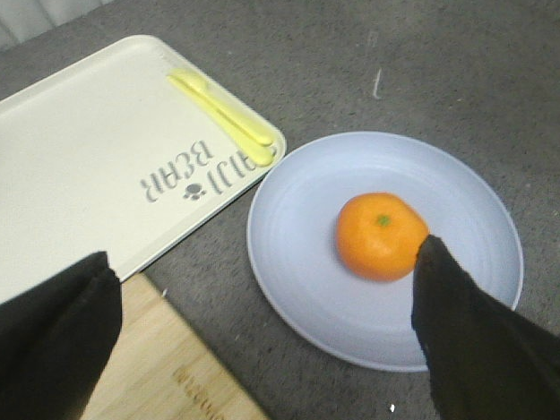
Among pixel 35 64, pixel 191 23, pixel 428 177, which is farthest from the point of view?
pixel 191 23

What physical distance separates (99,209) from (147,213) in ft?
0.153

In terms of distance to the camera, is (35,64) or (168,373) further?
(35,64)

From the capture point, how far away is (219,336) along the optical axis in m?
0.354

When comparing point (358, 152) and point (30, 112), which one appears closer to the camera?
point (358, 152)

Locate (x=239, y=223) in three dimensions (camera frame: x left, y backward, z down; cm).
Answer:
(3.7, -40.8, 1.2)

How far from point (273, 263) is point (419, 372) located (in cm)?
13.9

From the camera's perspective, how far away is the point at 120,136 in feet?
1.526

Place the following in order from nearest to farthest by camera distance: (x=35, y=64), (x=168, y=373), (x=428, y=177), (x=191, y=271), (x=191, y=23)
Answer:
(x=168, y=373)
(x=191, y=271)
(x=428, y=177)
(x=35, y=64)
(x=191, y=23)

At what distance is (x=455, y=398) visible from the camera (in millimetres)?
88

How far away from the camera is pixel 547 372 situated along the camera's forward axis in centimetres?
6.6

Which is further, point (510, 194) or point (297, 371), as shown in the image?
point (510, 194)

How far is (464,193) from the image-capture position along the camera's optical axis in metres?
0.406

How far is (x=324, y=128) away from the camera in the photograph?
0.472 meters

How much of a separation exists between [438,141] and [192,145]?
25.8 centimetres

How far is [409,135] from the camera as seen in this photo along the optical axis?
0.465 m

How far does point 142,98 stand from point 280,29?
0.205 m

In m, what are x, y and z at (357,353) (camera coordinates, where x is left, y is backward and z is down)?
(-0.057, -0.331, 0.106)

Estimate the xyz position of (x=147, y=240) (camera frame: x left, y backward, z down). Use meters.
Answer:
(0.119, -0.397, 0.027)

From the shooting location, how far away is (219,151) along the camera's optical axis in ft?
1.487

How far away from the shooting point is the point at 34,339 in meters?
0.073

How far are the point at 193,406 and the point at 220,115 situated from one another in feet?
0.941
